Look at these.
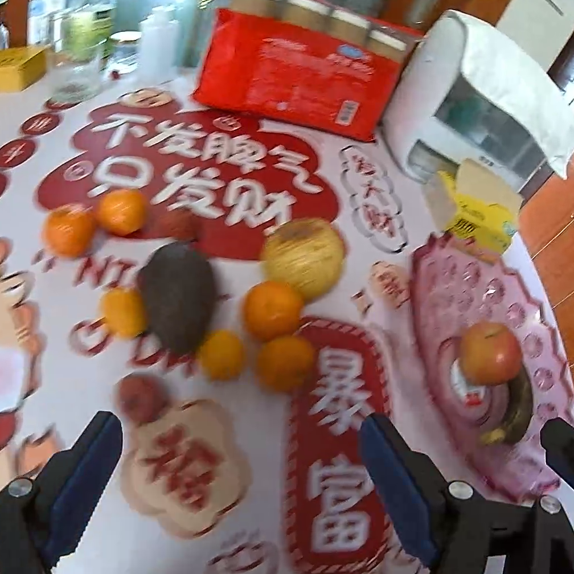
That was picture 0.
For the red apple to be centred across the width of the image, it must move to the left.
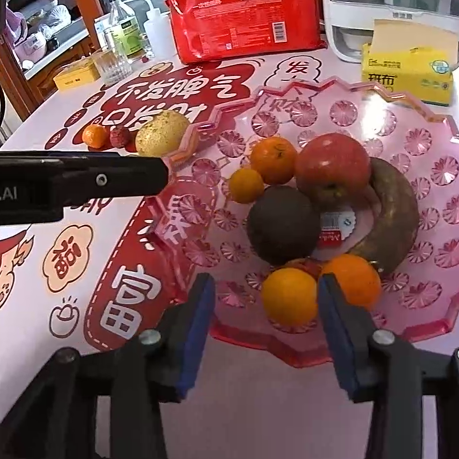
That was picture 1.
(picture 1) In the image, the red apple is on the right.
